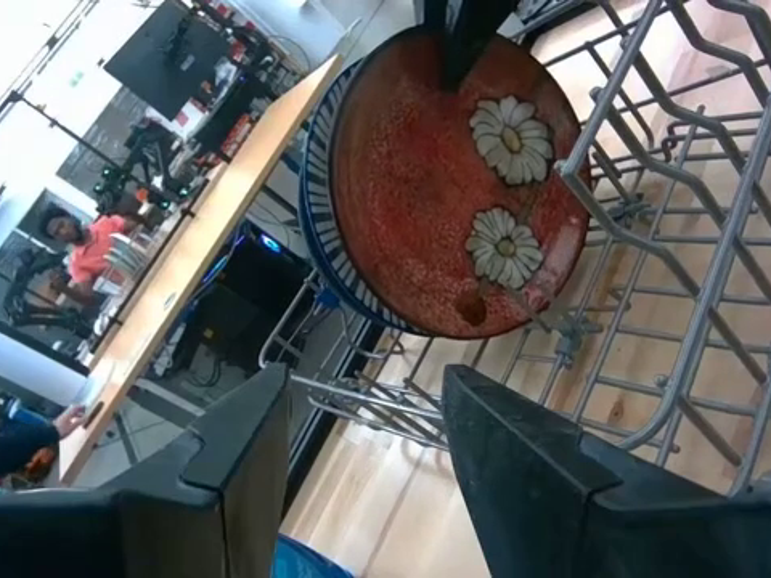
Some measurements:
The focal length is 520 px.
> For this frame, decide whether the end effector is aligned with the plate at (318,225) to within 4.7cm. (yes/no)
Yes
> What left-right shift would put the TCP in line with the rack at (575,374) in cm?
Right by 15.9cm
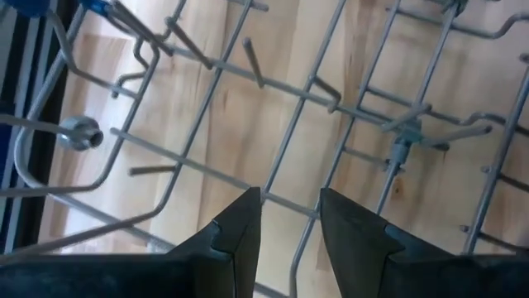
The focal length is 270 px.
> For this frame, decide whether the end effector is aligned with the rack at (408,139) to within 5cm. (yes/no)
No
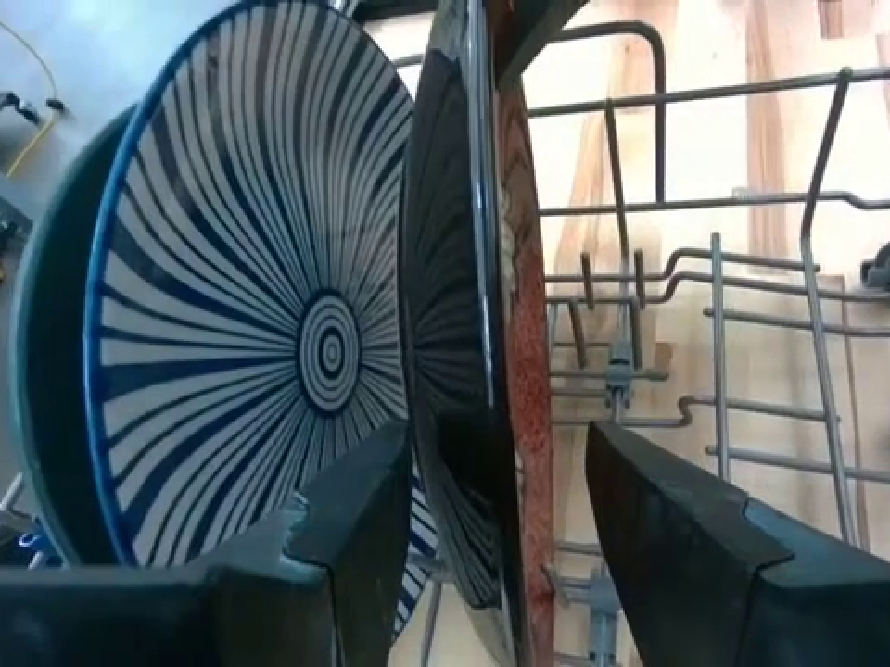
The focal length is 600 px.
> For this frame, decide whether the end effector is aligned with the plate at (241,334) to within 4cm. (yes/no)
No
